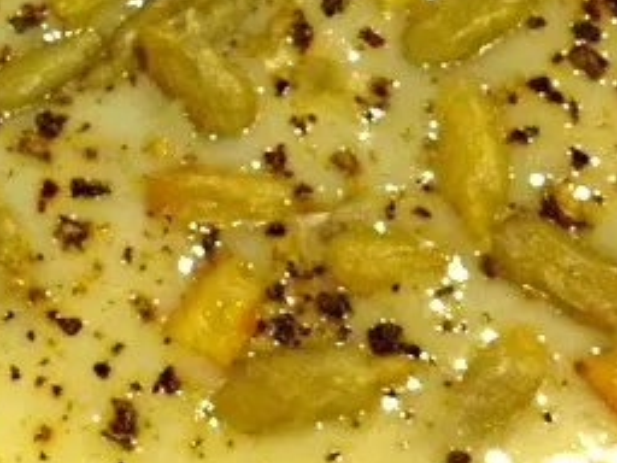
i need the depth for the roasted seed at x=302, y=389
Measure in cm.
Approx. 18.0 cm.
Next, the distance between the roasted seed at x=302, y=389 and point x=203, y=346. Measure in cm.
Approx. 0.7 cm.
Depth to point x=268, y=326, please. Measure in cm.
Approx. 18.4 cm.
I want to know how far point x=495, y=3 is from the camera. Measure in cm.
Approx. 19.2 cm.
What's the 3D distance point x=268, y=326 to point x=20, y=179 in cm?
Approx. 1.8 cm.
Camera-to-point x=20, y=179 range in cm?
Approx. 18.8 cm.
